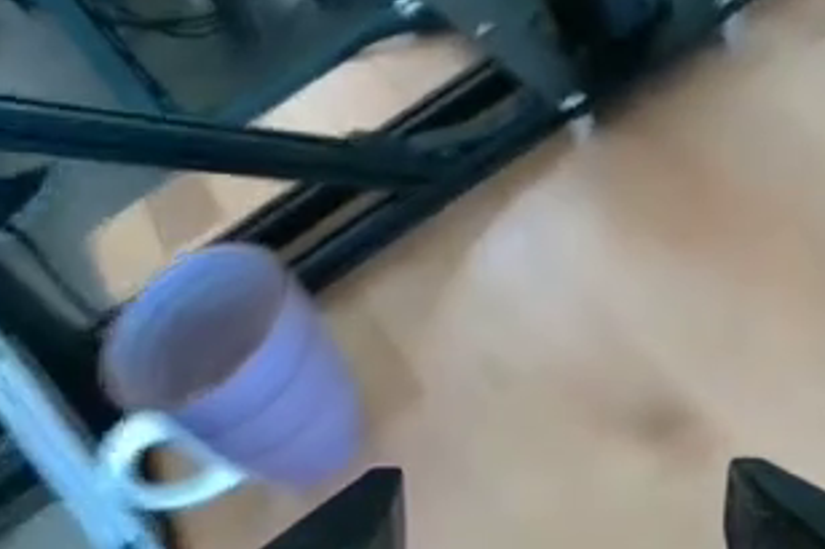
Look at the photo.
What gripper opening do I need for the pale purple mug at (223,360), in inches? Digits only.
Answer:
3.8
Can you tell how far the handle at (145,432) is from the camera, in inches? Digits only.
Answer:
14.1
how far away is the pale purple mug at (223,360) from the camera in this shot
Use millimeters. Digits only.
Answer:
360
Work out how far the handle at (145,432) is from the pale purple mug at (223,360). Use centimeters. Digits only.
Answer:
4.3
